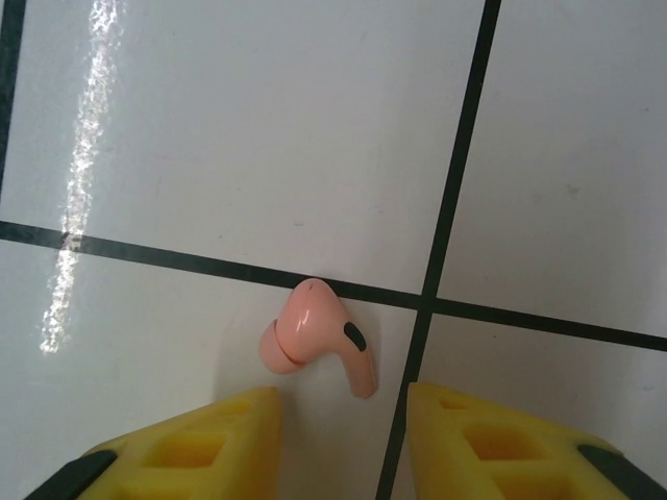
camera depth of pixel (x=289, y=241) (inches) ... 3.8
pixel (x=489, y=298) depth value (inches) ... 4.2
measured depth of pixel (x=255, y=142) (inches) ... 3.7
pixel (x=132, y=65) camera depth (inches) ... 3.4
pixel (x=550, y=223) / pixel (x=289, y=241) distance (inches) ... 2.6
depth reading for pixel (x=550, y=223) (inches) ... 4.2
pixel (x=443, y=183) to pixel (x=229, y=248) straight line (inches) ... 2.1
